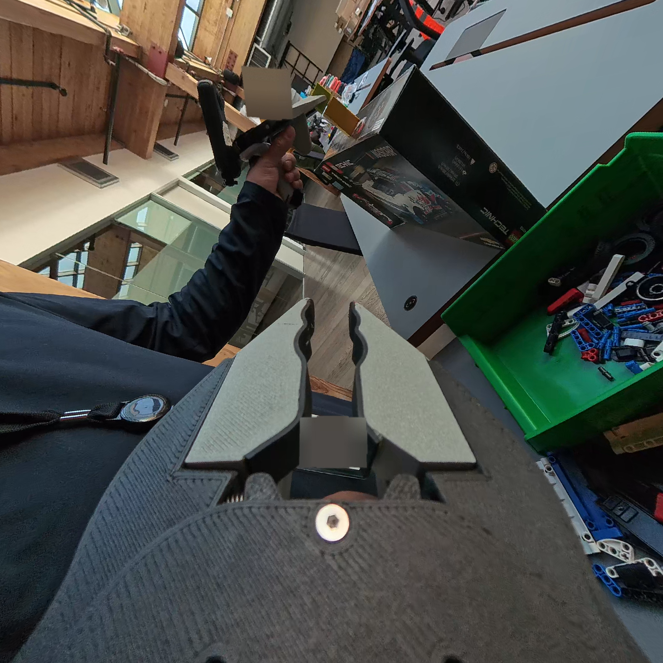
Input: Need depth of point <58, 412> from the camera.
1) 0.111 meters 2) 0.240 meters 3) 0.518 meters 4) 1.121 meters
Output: 2
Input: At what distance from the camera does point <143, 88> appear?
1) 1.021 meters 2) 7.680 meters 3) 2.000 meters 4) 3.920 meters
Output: 4
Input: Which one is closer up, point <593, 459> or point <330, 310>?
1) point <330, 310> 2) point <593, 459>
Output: 2
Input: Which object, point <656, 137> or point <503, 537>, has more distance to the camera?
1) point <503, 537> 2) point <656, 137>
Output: 2
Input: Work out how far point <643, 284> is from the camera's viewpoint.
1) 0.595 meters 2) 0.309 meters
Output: 2
